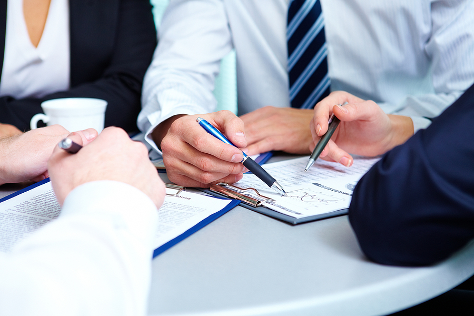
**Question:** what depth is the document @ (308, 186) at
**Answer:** 777 mm

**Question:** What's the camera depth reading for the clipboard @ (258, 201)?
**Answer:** 713 mm

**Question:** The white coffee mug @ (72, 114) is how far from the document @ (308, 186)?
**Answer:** 411 mm

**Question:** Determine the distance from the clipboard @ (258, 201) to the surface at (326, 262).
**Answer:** 155 mm

